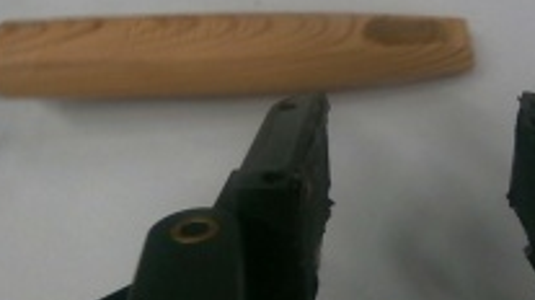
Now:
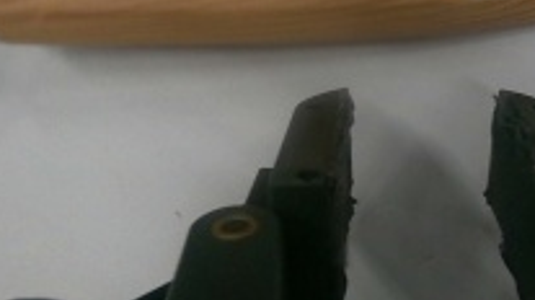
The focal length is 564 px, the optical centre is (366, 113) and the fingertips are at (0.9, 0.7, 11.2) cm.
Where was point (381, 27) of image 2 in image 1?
[317, 74]
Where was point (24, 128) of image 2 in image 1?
[25, 173]
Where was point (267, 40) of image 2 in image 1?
[224, 87]
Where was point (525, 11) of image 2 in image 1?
[437, 60]
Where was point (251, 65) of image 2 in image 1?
[216, 111]
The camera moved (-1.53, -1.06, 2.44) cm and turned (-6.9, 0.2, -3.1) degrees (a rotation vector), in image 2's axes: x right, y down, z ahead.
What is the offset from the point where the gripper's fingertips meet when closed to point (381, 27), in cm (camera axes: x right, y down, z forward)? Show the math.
Same point in image 1: (317, 74)
Lens distortion: small
Without the rotation = (317, 74) rotated by (6.9, -0.2, 3.1) degrees = (318, 2)
Parallax in x = 318 - 381 = -63 px
Pixels from centre = 318 - 366 = -48 px
Depth = (focal length * move right - pixels from centre * move ahead) / parallax = (564 * (-1.53) - (-48) * 2.44) / (-63) = (-862.92 - (-117.12)) / (-63) = -745.8 / (-63) = 11.8 cm
Right of the camera = (x - centre x) * depth / focal length = (381 - 366) * 11.8 / 564 = 0.3 cm
Down from the camera = (y - centre y) * depth / focal length = (27 - 113) * 11.8 / 564 = -1.8 cm
Offset = (right, down, depth) - fingertips = (0.3, -1.8, 11.8) - (0.9, 0.7, 11.2) = (-0.6, -2.5, 0.6) cm
Between the fingers? no
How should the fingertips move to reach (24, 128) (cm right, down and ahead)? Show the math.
Same point in image 1: (25, 173)
Lens distortion: small
Without the rotation = (25, 173) rotated by (6.9, -0.2, 3.1) degrees = (23, 86)
Parallax in y = 86 - 128 = -42 px
Pixels from centre = 86 - 113 = -27 px
Depth = (focal length * move down - pixels from centre * move ahead) / parallax = (564 * (-1.06) - (-27) * 2.44) / (-42) = (-597.84 - (-65.88)) / (-42) = -531.96 / (-42) = 12.7 cm
Right of the camera = (x - centre x) * depth / focal length = (24 - 366) * 12.7 / 564 = -7.7 cm
Down from the camera = (y - centre y) * depth / focal length = (128 - 113) * 12.7 / 564 = 0.3 cm
Offset = (right, down, depth) - fingertips = (-7.7, 0.3, 12.7) - (0.9, 0.7, 11.2) = (-8.6, -0.4, 1.5) cm
Between the fingers? no
